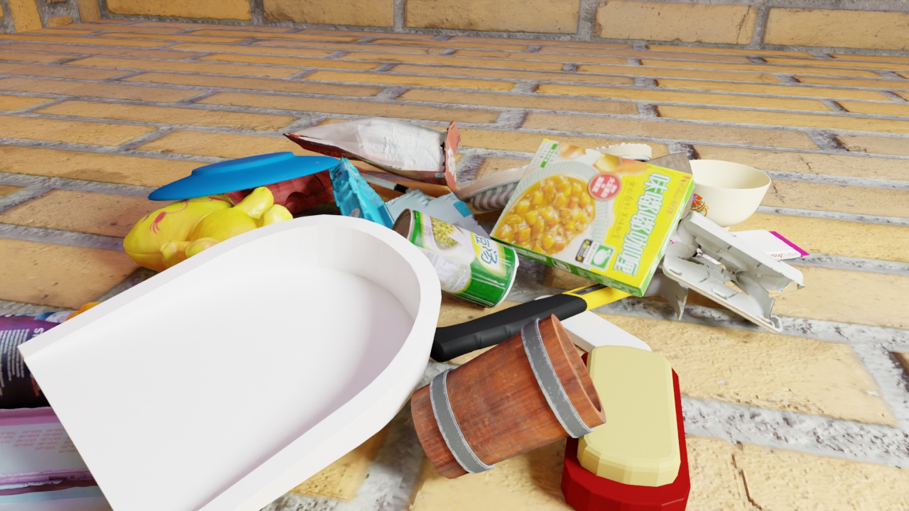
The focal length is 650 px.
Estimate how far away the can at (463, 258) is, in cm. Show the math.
Opposite edges: (393, 228), (515, 274)
Actual size ≈ 12.9 cm
Size in pixels = √((515 - 393)² + (274 - 228)²) = 130 px
Distance from the camera = focal length · actual size / size in pixels = 650 · 12.9 / 130 = 64.5 cm
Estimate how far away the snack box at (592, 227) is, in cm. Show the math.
Opposite edges: (517, 184), (669, 240)
Actual size ≈ 16.5 cm
Size in pixels = √((669 - 517)² + (240 - 184)²) = 162 px
Distance from the camera = focal length · actual size / size in pixels = 650 · 16.5 / 162 = 66.2 cm
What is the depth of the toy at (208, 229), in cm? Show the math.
Opposite edges: (126, 252), (273, 195)
Actual size ≈ 16.9 cm
Size in pixels = √((273 - 126)² + (252 - 195)²) = 158 px
Distance from the camera = focal length · actual size / size in pixels = 650 · 16.9 / 158 = 69.5 cm
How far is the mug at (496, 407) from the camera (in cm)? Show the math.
Opposite edges: (426, 456), (585, 365)
Actual size ≈ 13.0 cm
Size in pixels = √((585 - 426)² + (456 - 365)²) = 183 px
Distance from the camera = focal length · actual size / size in pixels = 650 · 13.0 / 183 = 46.2 cm
